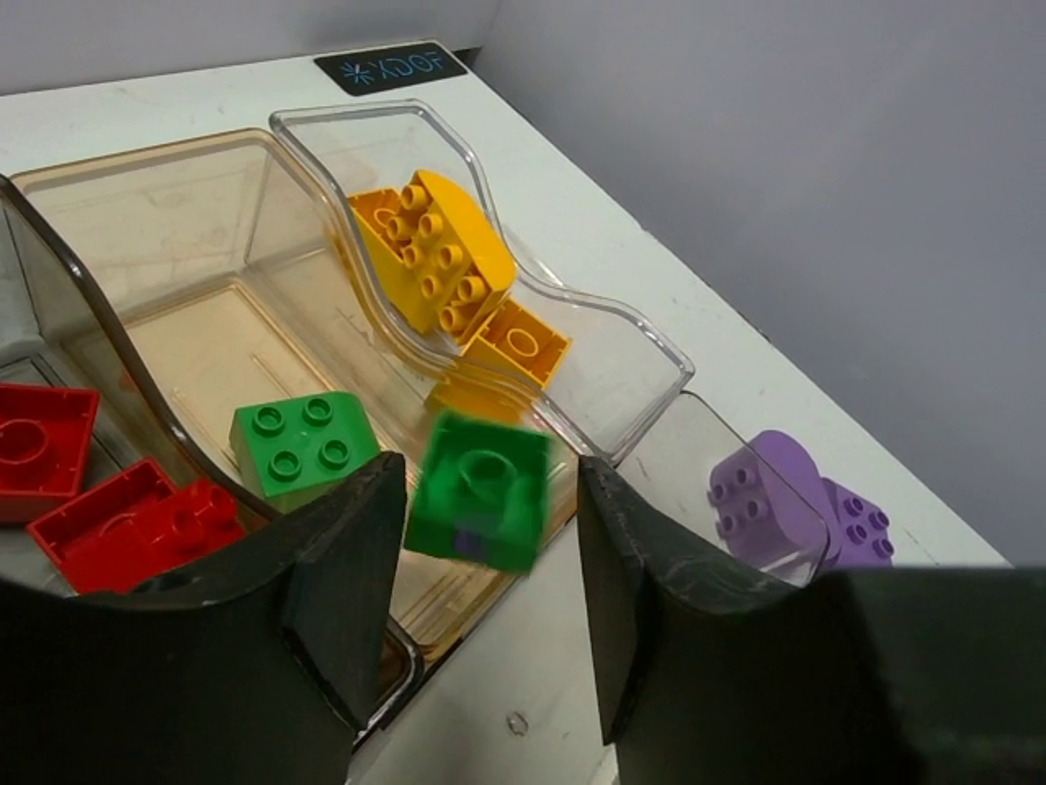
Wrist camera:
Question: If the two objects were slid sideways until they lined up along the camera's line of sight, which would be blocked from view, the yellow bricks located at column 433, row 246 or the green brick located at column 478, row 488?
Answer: the yellow bricks

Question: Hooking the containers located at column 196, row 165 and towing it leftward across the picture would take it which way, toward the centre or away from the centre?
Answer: away from the centre

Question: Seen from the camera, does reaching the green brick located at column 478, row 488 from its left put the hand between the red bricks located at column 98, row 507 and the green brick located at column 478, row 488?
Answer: yes

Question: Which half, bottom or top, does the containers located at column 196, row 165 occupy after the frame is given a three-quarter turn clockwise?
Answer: bottom

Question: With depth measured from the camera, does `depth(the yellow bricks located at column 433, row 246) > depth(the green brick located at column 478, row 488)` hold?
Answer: yes

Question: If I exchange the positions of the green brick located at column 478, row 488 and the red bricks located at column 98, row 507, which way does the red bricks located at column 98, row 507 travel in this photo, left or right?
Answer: right

